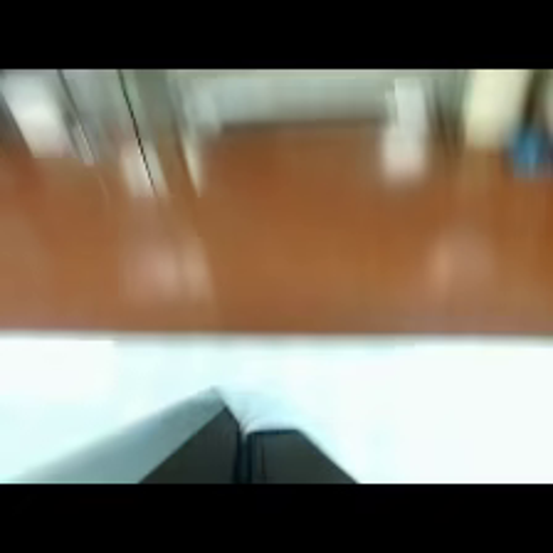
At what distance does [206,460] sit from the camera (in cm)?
14.3

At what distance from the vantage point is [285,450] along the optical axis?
0.152 metres

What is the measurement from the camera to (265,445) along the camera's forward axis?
0.157 metres
